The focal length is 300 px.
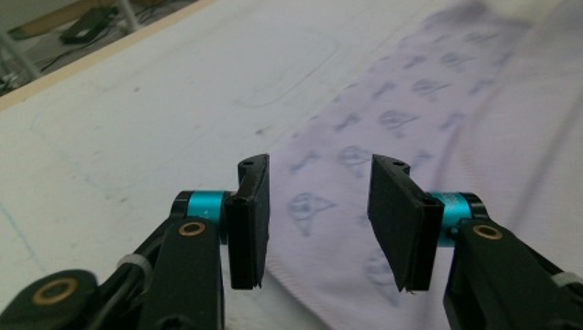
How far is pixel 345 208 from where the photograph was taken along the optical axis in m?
0.195

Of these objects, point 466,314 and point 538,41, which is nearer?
point 466,314

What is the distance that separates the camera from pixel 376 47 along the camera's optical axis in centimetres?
32.5

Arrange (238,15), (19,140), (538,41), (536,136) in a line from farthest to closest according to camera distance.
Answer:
(238,15)
(538,41)
(19,140)
(536,136)

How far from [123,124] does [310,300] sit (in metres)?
0.227

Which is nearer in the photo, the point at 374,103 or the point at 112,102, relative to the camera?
the point at 374,103

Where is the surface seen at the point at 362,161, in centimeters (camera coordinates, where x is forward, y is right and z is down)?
(22.0, 5.3, -0.2)

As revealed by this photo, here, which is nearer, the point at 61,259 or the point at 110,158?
the point at 61,259

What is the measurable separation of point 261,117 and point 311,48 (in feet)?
0.405

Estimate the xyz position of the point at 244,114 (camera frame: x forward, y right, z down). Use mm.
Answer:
(266, -41, -44)

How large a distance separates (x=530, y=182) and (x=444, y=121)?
2.85 inches

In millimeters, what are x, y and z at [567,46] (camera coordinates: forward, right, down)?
(294, 275, -117)

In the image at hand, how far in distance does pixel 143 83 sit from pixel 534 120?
0.360 metres

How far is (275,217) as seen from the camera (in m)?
0.195

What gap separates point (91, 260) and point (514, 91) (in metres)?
0.351

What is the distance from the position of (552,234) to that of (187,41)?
1.273 ft

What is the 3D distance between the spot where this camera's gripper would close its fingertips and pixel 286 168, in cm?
11.0

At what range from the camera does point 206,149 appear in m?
0.242

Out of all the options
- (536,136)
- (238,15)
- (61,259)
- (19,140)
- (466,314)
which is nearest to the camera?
(466,314)

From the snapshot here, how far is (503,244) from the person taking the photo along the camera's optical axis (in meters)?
0.065

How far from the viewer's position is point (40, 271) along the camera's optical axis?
184 millimetres

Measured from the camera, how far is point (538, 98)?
0.249 metres

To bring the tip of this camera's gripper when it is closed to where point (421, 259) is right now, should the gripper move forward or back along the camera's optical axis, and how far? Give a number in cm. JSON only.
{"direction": "back", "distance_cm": 3.6}

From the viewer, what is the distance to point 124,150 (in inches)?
9.81

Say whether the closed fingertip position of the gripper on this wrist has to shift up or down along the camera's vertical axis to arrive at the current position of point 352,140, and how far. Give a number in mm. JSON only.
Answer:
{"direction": "up", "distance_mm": 25}

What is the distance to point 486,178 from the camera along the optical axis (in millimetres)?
202

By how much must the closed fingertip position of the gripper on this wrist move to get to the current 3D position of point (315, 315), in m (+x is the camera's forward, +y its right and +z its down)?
(0.042, 0.003, 0.072)
